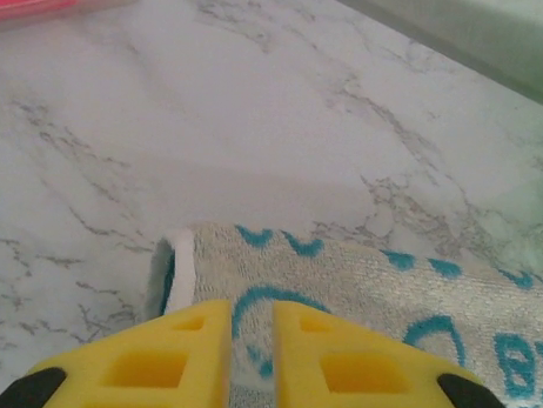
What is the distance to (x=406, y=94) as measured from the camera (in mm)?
314

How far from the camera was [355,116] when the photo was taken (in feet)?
0.91

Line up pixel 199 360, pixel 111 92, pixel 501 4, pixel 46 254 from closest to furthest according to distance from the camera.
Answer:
pixel 199 360, pixel 46 254, pixel 111 92, pixel 501 4

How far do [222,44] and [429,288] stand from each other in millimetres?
155

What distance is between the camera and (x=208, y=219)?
0.20 m

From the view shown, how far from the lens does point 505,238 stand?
0.33 m

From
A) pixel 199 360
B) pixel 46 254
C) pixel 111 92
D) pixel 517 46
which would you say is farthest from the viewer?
pixel 517 46

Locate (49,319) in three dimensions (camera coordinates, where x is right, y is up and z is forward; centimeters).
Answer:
(-7.6, -4.0, 15.6)

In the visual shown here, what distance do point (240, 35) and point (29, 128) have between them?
124mm

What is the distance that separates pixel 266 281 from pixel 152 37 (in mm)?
134

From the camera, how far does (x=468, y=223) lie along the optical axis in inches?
12.05

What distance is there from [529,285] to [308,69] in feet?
0.52

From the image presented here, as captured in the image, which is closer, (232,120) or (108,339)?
(108,339)

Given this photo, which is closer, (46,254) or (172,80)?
(46,254)

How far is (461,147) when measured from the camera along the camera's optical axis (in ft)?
1.08

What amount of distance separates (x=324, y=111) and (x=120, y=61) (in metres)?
0.12

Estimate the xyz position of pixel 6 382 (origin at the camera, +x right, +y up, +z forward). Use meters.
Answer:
(-0.084, -0.057, 0.144)

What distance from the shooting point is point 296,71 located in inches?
10.33

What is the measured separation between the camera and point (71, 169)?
175 millimetres

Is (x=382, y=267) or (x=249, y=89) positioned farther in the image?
(x=249, y=89)

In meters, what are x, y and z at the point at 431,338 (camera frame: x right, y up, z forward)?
(0.060, -0.050, 0.177)

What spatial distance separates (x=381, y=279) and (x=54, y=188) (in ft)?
0.42

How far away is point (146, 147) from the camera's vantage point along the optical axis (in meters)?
0.20
